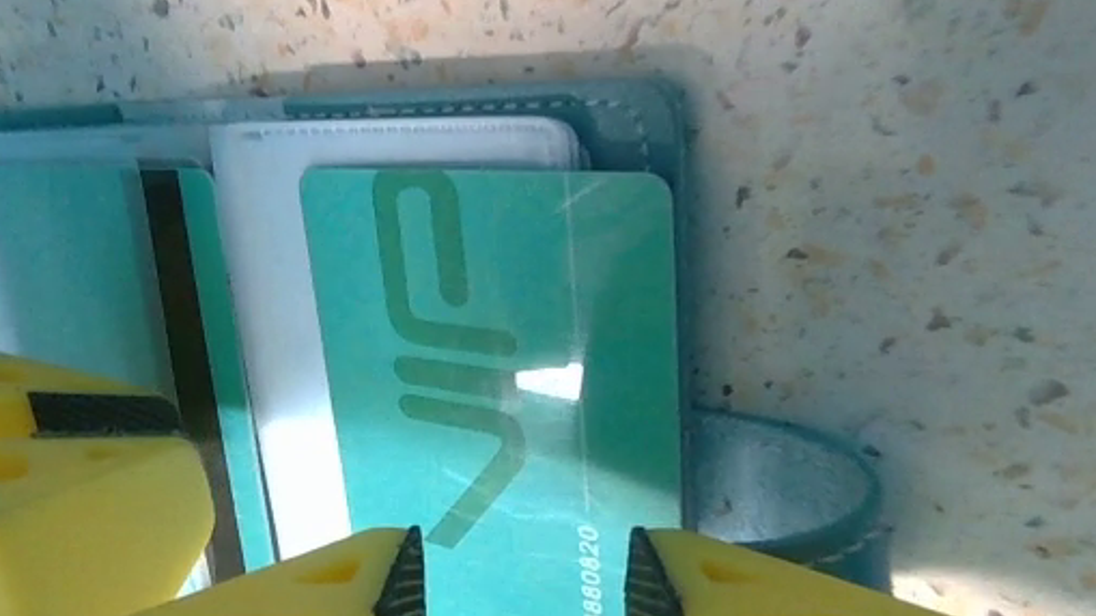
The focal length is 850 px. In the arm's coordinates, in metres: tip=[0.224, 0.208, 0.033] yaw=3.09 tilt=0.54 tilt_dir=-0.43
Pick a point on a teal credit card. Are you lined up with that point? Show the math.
Teal credit card: at (498, 347)
Where the gripper would land: (593, 493)
Gap right in the image ~ -0.013 m
Gap up in the image ~ 0.018 m
Image right, in the arm's axes = (cos(yaw), sin(yaw)) = (cos(3.09), sin(3.09)) = (-0.999, 0.052)
Image up, in the arm's axes = (-sin(yaw), cos(yaw)) = (-0.052, -0.999)
Move = gap right * image right + gap up * image up = -0.013 * (-0.999, 0.052) + 0.018 * (-0.052, -0.999) = (0.012, -0.019) m
New position = tip + move = (0.224, 0.208) + (0.012, -0.019) = (0.236, 0.189) m
Length of the move = sqrt(0.012**2 + (-0.019)**2) = 0.022 m
Lined up (within 0.02 m)? 0.022 >= 0.02, so no
